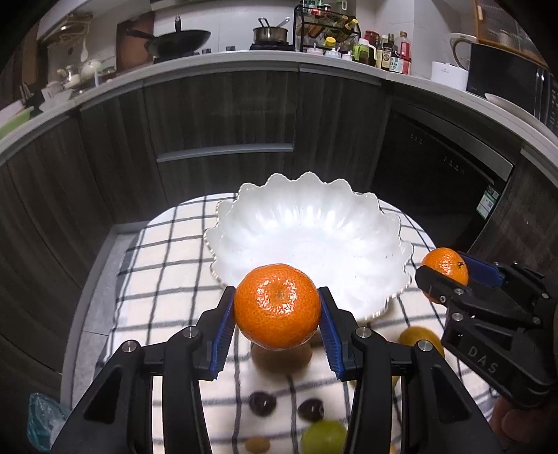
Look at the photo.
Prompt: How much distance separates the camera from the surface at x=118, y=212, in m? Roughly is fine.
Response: 0.90 meters.

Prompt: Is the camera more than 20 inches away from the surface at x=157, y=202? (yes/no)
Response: Yes.

